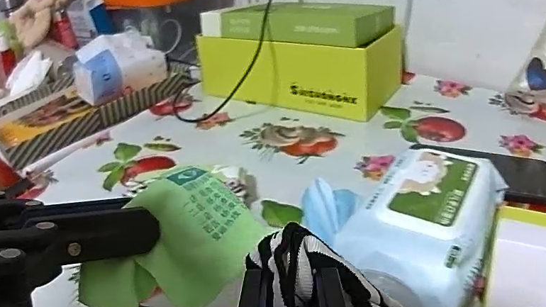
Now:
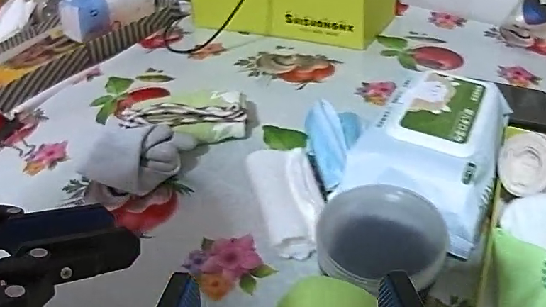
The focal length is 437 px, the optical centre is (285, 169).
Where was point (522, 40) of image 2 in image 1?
[527, 106]
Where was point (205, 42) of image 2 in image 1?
[212, 112]
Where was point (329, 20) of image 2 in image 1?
[333, 92]
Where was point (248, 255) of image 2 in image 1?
out of view
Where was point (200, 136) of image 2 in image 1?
hidden
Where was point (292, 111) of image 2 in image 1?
[291, 186]
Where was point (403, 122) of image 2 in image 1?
[391, 205]
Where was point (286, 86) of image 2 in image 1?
[287, 159]
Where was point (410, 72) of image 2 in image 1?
[409, 148]
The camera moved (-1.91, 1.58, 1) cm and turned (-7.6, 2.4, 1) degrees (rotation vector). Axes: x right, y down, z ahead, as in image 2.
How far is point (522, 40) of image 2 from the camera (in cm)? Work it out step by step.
In image 1: (527, 106)
Lens distortion: too large to triangulate
Depth ≈ 53.9 cm
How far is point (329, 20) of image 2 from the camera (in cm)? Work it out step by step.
In image 1: (333, 92)
Lens distortion: too large to triangulate
Depth ≈ 52.0 cm
